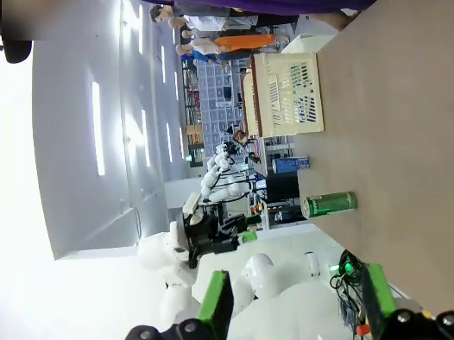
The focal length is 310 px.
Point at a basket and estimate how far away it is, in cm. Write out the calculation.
Location: (287, 96)
Opposite edges: (283, 54), (292, 134)
Size in the image = sqrt((292 - 283)^2 + (134 - 54)^2) = 81 px
True size: about 23.3 cm
Depth = focal length * true size / size in the image = 310 * 23.3 / 81 = 89.2 cm
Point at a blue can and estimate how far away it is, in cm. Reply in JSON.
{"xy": [291, 165], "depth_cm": 105.4}
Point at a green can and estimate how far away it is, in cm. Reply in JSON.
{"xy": [330, 204], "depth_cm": 70.5}
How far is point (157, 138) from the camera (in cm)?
492.4
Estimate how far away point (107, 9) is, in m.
2.817
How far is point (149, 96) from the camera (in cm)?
459.0
